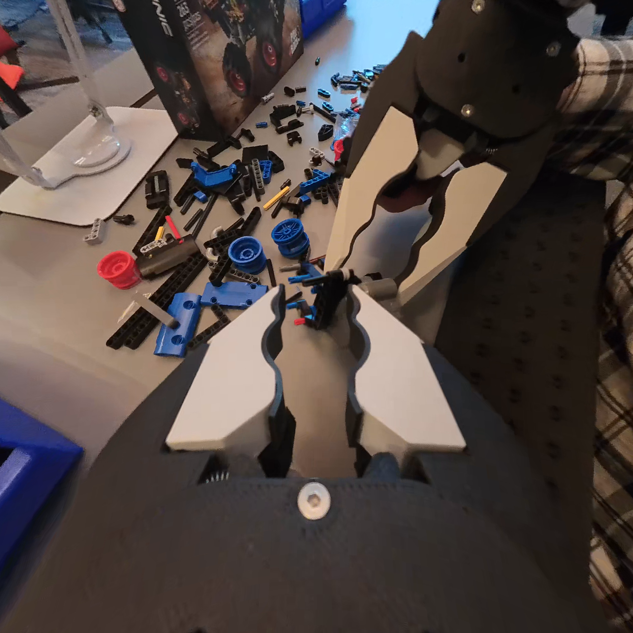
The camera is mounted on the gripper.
**Question:** Straight-line distance, point 505,384 to point 46,94 (centimeters)? No need to be exact.
**Answer:** 341 cm.

**Question:** Straight-line distance, point 543,191 to point 187,438 (centimeters)? No need to be exact.
**Answer:** 33 cm.

**Question:** Straight-line distance, point 296,468 to point 269,93 (centimeters)? No need to be exact.
**Answer:** 49 cm.

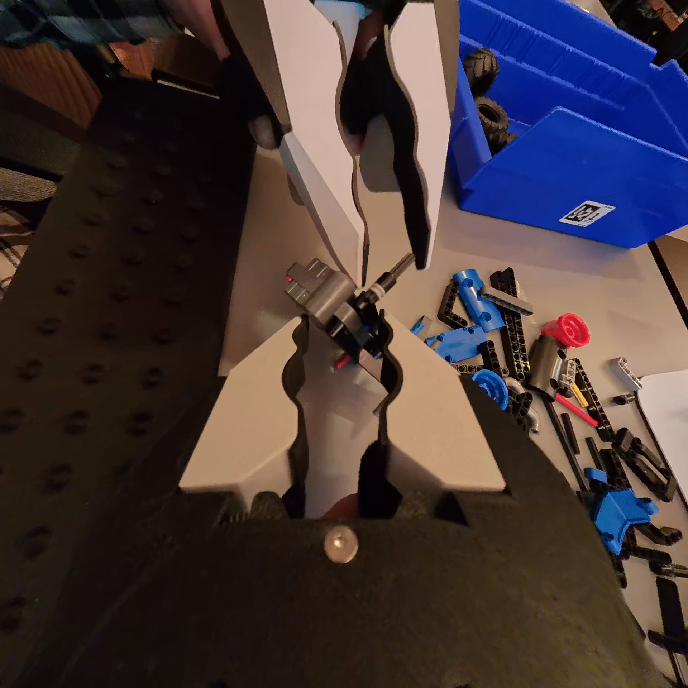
**Question:** Straight-line distance, point 443,129 to point 612,418 (centimeters)? No need to be exact.
**Answer:** 28 cm.

**Question:** Straight-line distance, point 248,168 to point 548,25 (centimeters)? No need to be exact.
**Answer:** 37 cm.

**Question:** Straight-line distance, point 635,686 to point 380,121 (centimeters)? No need to be exact.
**Answer:** 18 cm.

